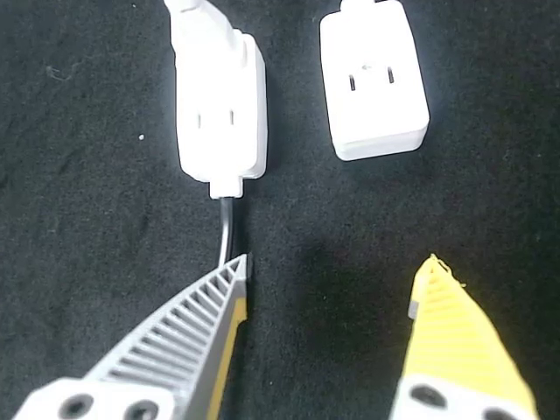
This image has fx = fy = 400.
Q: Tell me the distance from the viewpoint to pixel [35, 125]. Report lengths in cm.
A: roughly 17.3 centimeters
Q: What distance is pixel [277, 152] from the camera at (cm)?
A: roughly 15.0 centimeters
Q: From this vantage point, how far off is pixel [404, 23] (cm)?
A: roughly 13.0 centimeters
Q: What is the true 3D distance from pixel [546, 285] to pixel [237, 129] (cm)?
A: roughly 11.2 centimeters
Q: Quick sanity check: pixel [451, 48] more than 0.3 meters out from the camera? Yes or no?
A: no
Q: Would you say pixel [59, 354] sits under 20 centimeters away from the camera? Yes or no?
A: yes
